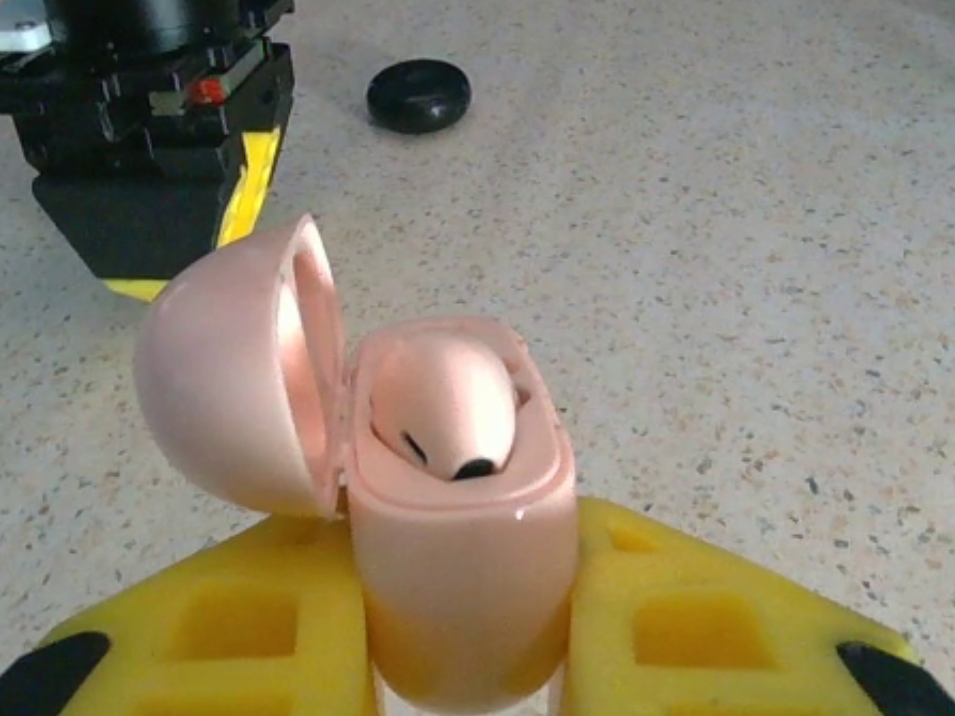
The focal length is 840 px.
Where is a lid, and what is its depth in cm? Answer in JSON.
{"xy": [242, 336], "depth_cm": 6.6}
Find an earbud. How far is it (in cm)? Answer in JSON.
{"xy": [443, 396], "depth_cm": 6.9}
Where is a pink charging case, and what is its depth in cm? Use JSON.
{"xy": [253, 396], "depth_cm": 6.4}
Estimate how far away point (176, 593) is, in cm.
6.7
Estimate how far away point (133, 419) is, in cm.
26.8
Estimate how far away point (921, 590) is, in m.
0.20
